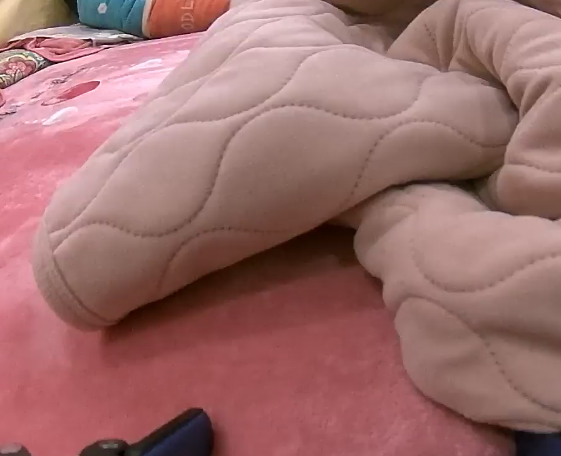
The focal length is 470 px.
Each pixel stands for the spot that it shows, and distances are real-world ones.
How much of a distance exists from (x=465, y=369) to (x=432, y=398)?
0.053 ft

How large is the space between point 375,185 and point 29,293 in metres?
0.17

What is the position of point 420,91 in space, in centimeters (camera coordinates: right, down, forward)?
(4.7, -5.0, 15.5)

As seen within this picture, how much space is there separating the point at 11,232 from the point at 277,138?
20.8 centimetres

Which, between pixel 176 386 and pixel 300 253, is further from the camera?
pixel 300 253

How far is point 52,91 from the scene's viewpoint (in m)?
0.61

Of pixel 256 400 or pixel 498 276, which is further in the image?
pixel 256 400

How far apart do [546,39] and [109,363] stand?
0.637ft

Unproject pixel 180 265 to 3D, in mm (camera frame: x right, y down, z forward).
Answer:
(-34, 12, 153)

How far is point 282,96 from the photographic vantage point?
0.15 metres

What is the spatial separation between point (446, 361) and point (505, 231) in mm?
38

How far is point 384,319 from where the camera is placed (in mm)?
153

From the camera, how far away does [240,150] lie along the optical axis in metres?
0.15

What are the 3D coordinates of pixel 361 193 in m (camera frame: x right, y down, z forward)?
(0.026, -0.011, 0.150)

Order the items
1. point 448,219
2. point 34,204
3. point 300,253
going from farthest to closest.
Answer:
point 34,204, point 300,253, point 448,219

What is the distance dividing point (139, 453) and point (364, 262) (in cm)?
9.7

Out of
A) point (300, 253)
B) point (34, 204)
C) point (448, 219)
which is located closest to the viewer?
point (448, 219)

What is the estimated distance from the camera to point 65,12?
3.898 ft

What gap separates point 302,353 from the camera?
0.477ft

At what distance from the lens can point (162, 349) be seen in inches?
6.14

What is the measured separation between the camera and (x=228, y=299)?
0.569 feet

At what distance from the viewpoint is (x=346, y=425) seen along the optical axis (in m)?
0.12

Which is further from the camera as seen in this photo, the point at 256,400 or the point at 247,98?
the point at 247,98
